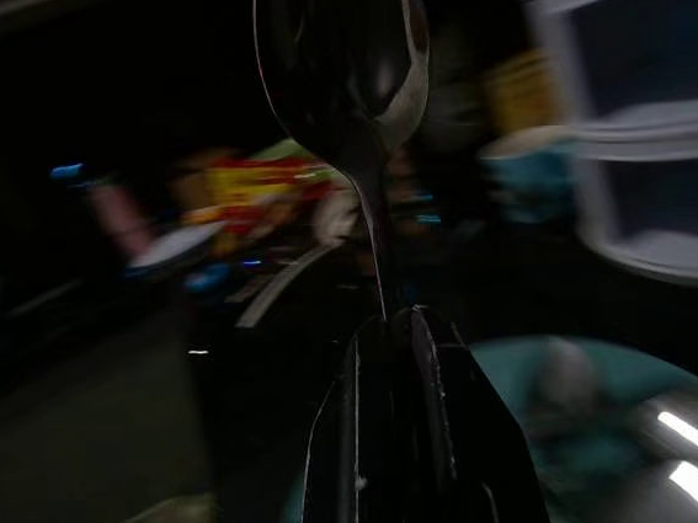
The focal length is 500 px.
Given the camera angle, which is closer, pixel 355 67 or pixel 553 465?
pixel 355 67

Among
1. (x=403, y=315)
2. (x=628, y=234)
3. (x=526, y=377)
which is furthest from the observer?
(x=628, y=234)

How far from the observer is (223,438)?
43.3cm

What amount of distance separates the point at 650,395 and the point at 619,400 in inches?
0.58

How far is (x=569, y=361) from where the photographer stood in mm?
294

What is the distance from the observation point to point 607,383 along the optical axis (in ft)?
0.878

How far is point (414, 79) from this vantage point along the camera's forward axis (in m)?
0.136

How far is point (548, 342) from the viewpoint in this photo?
315 mm

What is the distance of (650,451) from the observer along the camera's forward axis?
8.48 inches

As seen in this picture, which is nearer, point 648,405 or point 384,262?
point 384,262

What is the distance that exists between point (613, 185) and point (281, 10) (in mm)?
337

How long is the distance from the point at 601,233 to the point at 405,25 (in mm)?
340

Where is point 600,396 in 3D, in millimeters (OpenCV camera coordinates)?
(133, 72, 261)

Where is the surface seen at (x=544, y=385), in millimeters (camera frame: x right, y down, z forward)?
(114, 72, 286)

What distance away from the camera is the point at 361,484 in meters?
0.064

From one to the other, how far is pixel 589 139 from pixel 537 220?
16.6 centimetres

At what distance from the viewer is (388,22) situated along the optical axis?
0.431 feet

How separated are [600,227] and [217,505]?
36.6 cm

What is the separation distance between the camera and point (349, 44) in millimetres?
130

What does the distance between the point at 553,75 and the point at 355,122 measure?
0.303 meters

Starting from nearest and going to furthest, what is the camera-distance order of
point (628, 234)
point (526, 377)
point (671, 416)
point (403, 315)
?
point (403, 315) → point (671, 416) → point (526, 377) → point (628, 234)

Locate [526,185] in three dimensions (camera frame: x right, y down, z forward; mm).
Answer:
(188, -82, 523)

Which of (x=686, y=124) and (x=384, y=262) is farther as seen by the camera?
(x=686, y=124)
